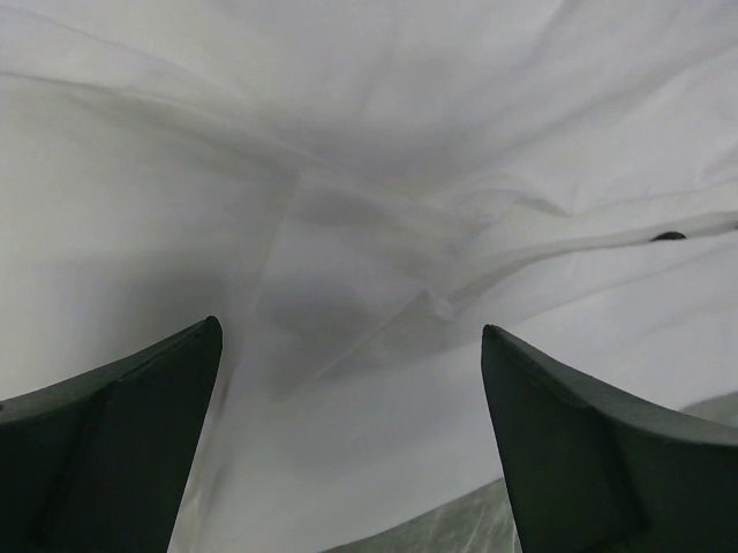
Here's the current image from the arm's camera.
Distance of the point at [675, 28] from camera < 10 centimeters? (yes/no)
no
